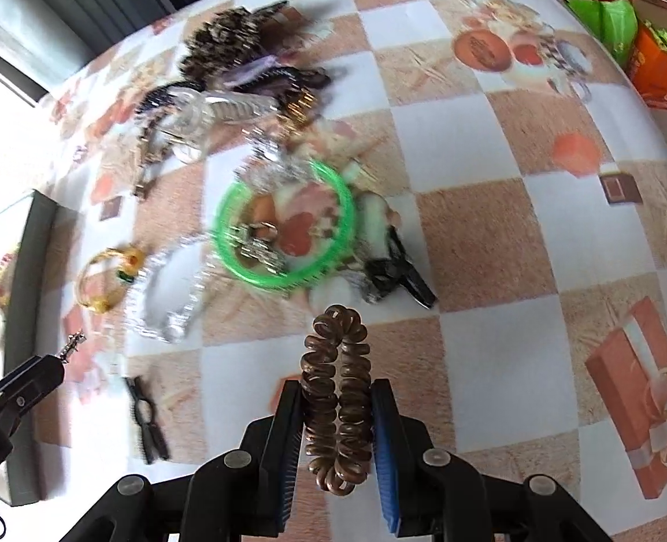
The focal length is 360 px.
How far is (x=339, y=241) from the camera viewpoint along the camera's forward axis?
173 millimetres

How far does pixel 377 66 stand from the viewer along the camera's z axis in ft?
0.73

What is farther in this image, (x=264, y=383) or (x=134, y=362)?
(x=134, y=362)

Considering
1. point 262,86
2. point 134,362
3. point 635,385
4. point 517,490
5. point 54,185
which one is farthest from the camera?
point 54,185

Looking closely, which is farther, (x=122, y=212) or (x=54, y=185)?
(x=54, y=185)

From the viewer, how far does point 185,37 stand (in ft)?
1.03

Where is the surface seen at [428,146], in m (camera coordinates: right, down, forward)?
(0.054, -0.073, 0.192)

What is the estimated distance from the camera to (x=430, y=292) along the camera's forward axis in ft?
0.52

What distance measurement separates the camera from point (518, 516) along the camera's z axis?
0.06 metres

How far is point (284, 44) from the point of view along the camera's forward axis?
0.846 feet

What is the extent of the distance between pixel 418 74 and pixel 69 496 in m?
0.41

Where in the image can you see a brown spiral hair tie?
[337, 393]

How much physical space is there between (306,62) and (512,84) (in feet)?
0.50

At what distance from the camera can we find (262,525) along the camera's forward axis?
0.06 meters

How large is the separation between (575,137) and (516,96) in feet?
0.15

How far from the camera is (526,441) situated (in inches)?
5.25

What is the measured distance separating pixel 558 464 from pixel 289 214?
0.19m

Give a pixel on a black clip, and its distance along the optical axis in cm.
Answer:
[144,419], 18.2 cm

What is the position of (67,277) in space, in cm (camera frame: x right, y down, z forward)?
(-22.3, 0.0, 23.9)
